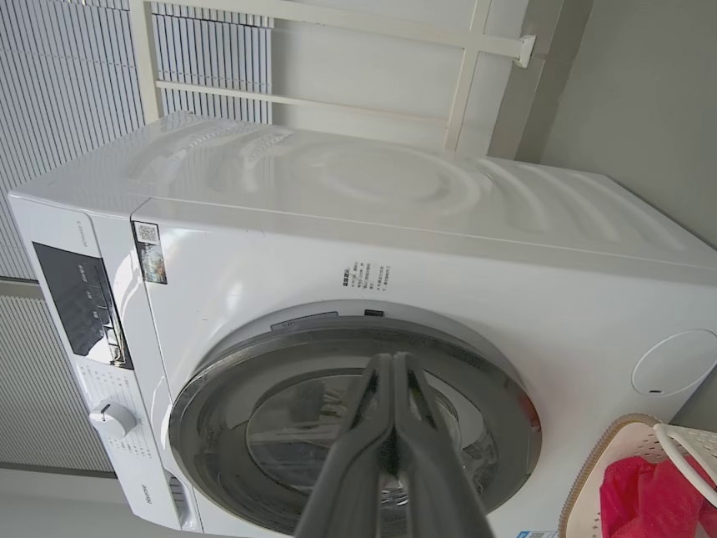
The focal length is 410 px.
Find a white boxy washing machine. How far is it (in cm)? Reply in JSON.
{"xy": [257, 253], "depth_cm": 41.9}
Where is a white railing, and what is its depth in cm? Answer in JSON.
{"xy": [471, 40], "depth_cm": 105.8}
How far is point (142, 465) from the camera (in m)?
0.625
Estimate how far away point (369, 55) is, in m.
1.119
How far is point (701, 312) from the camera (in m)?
0.455
